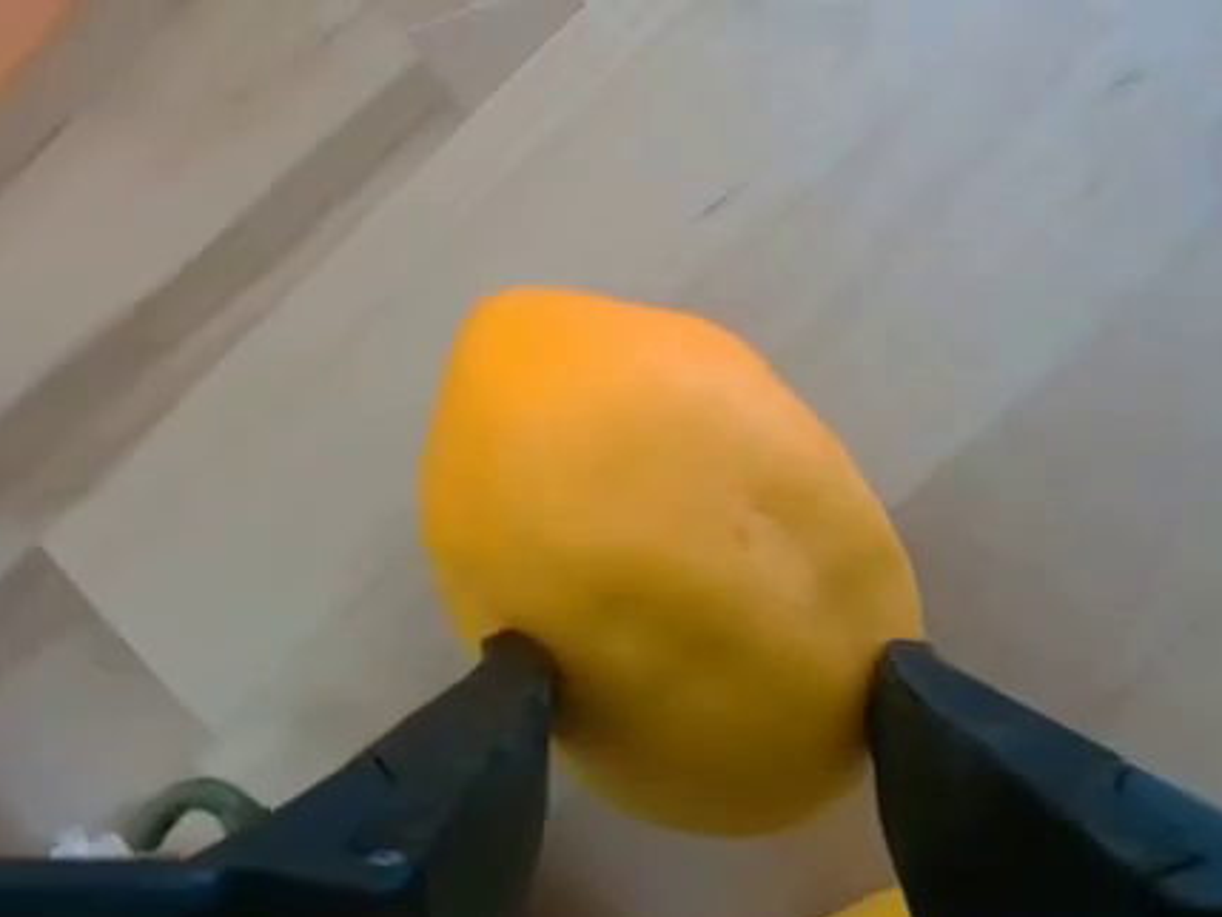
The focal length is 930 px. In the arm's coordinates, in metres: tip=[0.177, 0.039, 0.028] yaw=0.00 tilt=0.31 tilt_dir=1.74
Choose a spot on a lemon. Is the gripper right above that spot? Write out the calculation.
Lemon: at (662, 556)
Spot straight below the gripper: (683, 683)
Offset right in the image ≈ -0.002 m
Offset up in the image ≈ 0.016 m
Image right, in the arm's axes = (cos(yaw), sin(yaw)) = (cos(0.00), sin(0.00)) = (1.000, 0.000)
Image up, in the arm's axes = (-sin(yaw), cos(yaw)) = (0.000, 1.000)
Move = offset right × image right + offset up × image up = -0.002 × (1.000, 0.000) + 0.016 × (0.000, 1.000) = (-0.002, 0.016) m
Target = tip + move = (0.177, 0.039) + (-0.002, 0.016) = (0.175, 0.055) m
Distance to move = √((-0.002)² + 0.016²) = 0.016 m
Lined up (within 0.02 m)? 0.016 < 0.02, so yes
